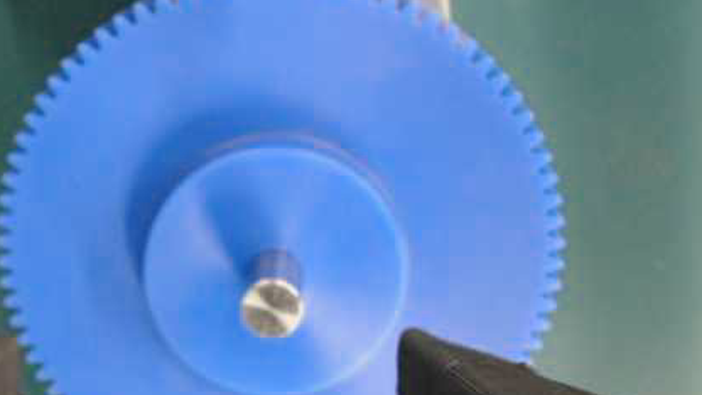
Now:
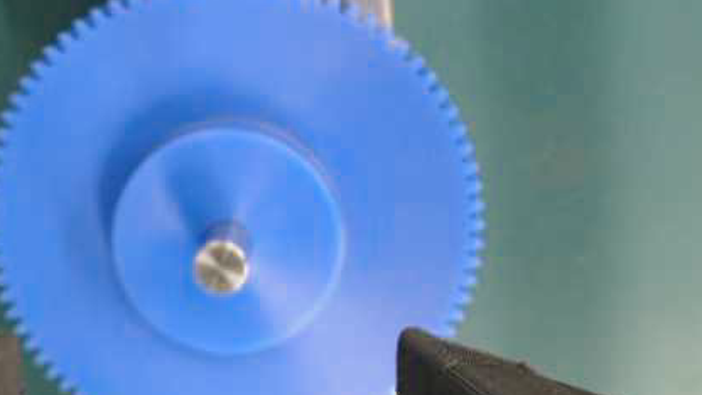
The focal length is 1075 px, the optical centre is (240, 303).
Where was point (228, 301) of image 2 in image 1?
[280, 343]
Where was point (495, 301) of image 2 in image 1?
[564, 317]
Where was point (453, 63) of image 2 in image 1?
[514, 56]
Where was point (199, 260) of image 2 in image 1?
[247, 302]
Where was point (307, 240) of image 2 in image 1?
[367, 270]
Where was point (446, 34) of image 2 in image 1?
[506, 24]
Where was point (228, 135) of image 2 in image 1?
[274, 154]
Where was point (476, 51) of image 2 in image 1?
[540, 41]
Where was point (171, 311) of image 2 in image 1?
[213, 353]
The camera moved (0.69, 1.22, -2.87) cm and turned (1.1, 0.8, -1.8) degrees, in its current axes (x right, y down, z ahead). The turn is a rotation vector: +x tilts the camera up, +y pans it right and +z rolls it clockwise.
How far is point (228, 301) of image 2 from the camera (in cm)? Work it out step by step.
Same point in image 1: (280, 343)
Lens distortion: small
Corrected for the turn = (280, 343) rotated by (-1.1, -0.8, 1.8) degrees = (263, 365)
Disparity in y = 365 − 301 = 64 px
Pixels from centre = 365 − 303 = 62 px
Depth = (focal length × move down − pixels from centre × move ahead) / disparity = (1075 × 1.22 − 62 × (-2.87)) / 64 = (1311.5 − (-177.94)) / 64 = 1489.44 / 64 = 23.3 cm
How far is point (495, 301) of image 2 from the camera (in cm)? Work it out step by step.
Same point in image 1: (564, 317)
Lens distortion: small
Corrected for the turn = (564, 317) rotated by (-1.1, -0.8, 1.8) degrees = (547, 347)
Disparity in x = 547 − 495 = 52 px
Pixels from centre = 547 − 240 = 307 px
Depth = (focal length × move right − pixels from centre × move ahead) / disparity = (1075 × 0.69 − 307 × (-2.87)) / 52 = (741.75 − (-881.09)) / 52 = 1622.84 / 52 = 31.2 cm
